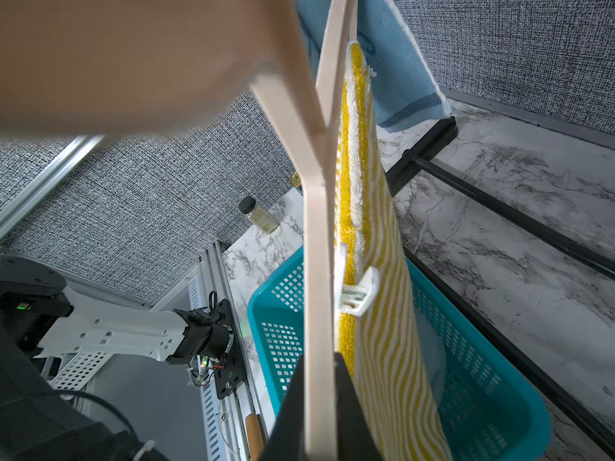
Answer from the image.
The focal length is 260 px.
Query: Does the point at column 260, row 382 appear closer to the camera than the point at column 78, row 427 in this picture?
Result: no
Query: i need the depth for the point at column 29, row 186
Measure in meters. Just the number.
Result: 0.557
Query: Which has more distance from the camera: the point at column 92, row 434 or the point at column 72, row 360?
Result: point at column 72, row 360
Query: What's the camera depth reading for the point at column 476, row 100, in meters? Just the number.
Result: 0.556
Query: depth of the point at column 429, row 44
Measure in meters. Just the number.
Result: 0.596
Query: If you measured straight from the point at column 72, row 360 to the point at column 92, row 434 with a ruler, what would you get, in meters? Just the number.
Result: 0.782
